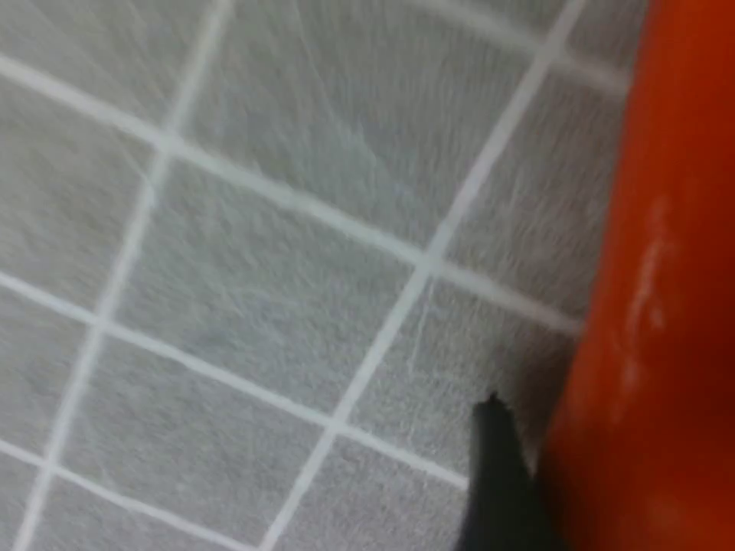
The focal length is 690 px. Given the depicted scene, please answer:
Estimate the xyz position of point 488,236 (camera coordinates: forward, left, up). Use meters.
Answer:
(0.114, -0.020, 0.006)

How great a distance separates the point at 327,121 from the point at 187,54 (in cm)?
2.4

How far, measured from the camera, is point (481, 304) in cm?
11.8

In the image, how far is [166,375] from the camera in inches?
5.22

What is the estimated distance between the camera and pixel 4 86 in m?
0.117

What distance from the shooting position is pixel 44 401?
0.139 metres

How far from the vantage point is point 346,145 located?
0.112m

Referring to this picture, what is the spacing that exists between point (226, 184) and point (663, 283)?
70 millimetres

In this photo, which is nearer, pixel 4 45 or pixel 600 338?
pixel 600 338

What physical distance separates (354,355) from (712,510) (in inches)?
2.39

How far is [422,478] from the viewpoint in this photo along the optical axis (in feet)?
0.437

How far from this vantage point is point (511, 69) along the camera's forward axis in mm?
105

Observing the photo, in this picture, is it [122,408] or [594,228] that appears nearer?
[594,228]

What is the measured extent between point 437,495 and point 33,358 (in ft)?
0.274

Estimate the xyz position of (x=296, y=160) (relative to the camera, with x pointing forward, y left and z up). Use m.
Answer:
(0.114, 0.012, 0.019)

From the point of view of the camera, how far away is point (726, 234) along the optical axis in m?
0.082

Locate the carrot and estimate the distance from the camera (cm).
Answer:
(695, 267), 8.4 cm

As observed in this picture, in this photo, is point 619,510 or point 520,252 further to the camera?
point 520,252
